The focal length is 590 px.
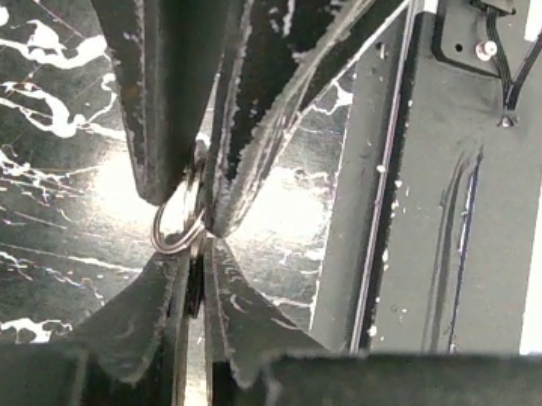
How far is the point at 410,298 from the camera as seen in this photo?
414mm

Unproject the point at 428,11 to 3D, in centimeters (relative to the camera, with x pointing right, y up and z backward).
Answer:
(11.0, 13.6, -42.2)

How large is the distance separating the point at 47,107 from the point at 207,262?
0.240 meters

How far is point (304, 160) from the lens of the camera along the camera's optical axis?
386 mm

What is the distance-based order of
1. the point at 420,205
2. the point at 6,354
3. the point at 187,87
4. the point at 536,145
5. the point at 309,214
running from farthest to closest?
the point at 536,145 → the point at 420,205 → the point at 309,214 → the point at 187,87 → the point at 6,354

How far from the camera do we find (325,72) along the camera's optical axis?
10.5cm

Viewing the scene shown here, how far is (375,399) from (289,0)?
0.049 m

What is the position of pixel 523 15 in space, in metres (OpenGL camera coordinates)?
(0.183, 0.137, -0.443)

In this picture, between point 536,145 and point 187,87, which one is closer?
point 187,87

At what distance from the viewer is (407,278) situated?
413mm

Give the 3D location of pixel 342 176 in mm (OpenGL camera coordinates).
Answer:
(47, 18, -403)

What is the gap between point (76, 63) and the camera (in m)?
0.330

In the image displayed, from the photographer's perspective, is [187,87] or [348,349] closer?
[348,349]

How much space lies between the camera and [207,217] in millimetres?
118

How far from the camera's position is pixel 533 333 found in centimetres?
45.2

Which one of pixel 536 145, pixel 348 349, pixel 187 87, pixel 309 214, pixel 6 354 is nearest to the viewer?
pixel 6 354

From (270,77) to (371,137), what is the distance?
34.3 cm

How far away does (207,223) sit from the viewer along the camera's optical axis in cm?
11.9

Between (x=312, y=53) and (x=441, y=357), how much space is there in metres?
0.050

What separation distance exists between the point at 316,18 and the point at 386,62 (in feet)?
1.212

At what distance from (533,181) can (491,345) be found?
123mm

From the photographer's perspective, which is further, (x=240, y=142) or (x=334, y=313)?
(x=334, y=313)

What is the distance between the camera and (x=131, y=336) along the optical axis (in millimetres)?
82
